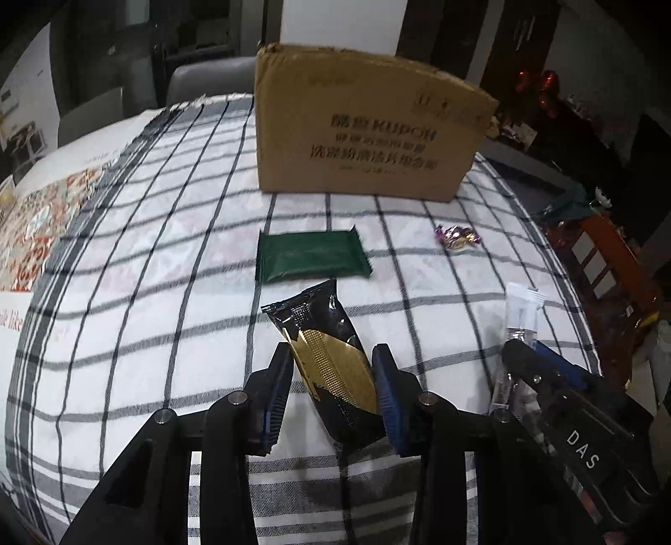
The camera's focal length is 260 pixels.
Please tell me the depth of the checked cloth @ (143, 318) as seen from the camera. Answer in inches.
6.6 in
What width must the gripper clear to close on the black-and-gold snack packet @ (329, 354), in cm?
3.1 cm
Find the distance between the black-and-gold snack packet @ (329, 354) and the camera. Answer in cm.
11.6 cm
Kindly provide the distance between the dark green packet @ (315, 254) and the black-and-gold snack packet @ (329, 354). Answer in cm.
10.8 cm
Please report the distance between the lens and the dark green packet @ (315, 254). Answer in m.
0.207 m
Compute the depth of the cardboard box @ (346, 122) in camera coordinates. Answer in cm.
19.6 cm
